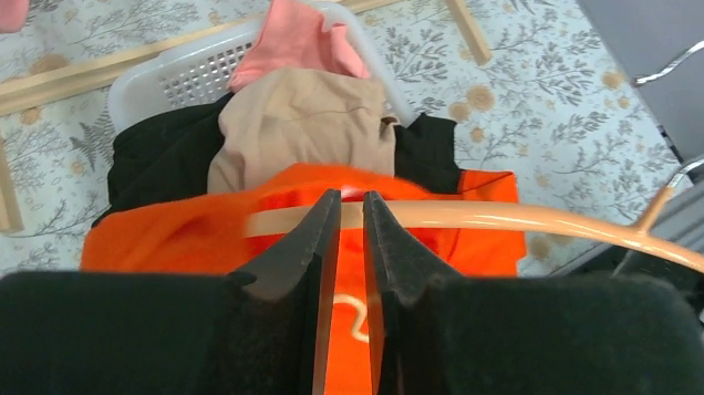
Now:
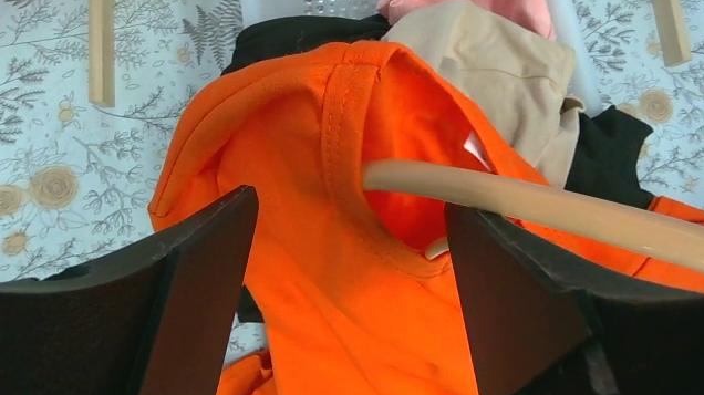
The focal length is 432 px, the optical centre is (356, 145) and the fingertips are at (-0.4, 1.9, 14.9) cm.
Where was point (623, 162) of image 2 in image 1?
[433, 154]
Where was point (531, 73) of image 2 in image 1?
[351, 107]
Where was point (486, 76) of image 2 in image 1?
[319, 118]
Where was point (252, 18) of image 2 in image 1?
[122, 125]
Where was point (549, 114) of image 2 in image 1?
[369, 134]
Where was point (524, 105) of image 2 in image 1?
[351, 132]
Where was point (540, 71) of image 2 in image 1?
[356, 104]
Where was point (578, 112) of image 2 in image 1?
[393, 126]
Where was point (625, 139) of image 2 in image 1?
[432, 137]
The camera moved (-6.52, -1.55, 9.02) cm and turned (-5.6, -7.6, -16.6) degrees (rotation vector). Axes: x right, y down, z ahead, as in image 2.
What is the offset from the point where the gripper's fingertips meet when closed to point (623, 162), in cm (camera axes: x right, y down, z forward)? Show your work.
Same point in image 1: (433, 154)
Lens distortion: small
Corrected for the turn = (433, 154) rotated by (5.6, 7.6, 16.6) degrees = (493, 143)
Shift in x = 493 - 623 = -130 px
Pixels from centre = 493 - 356 = 137 px
Depth = (focal length * move right - pixels from centre * move ahead) / shift = (432 * (-6.52) - 137 * 9.02) / (-130) = (-2816.64 - 1235.74) / (-130) = -4052.38 / (-130) = 31.2 cm
Right of the camera: about 19.6 cm
Down from the camera: about 1.2 cm
From the fingertips = (right, down, depth) - fingertips = (19.6, 1.2, 31.2) - (-0.4, 1.9, 14.9) = (20.0, -0.7, 16.3) cm
Is that point where the fingertips would close? no
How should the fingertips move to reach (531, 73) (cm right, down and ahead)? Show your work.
Same point in image 1: (351, 107)
Lens distortion: small
Corrected for the turn = (351, 107) rotated by (5.6, 7.6, 16.6) degrees = (426, 72)
Shift in x = 426 - 531 = -105 px
Pixels from centre = 426 - 356 = 70 px
Depth = (focal length * move right - pixels from centre * move ahead) / shift = (432 * (-6.52) - 70 * 9.02) / (-105) = (-2816.64 - 631.4) / (-105) = -3448.04 / (-105) = 32.8 cm
Right of the camera = (x - centre x) * depth / focal length = (531 - 356) * 32.8 / 432 = 13.3 cm
Down from the camera = (y - centre y) * depth / focal length = (73 - 145) * 32.8 / 432 = -5.5 cm
From the fingertips = (right, down, depth) - fingertips = (13.3, -5.5, 32.8) - (-0.4, 1.9, 14.9) = (13.7, -7.4, 17.9) cm
Is that point where the fingertips would close? no
